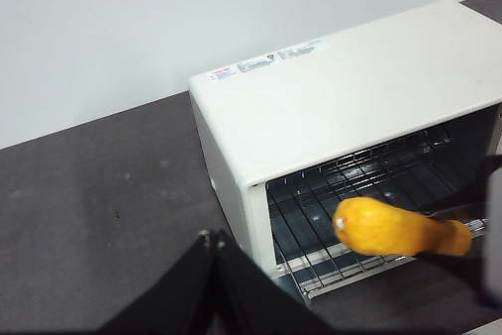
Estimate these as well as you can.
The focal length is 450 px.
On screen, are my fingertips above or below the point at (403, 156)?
Below.
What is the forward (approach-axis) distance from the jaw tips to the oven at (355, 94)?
34.1 cm.
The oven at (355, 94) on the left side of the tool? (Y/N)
N.
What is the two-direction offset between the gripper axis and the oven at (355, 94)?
Right by 14.1 cm and down by 3.1 cm.
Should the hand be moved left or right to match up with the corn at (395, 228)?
Right.
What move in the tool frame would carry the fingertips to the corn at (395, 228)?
Right by 11.4 cm, down by 7.4 cm and forward by 14.8 cm.
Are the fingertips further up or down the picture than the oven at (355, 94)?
Down.
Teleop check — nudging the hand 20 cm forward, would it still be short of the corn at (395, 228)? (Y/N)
N.
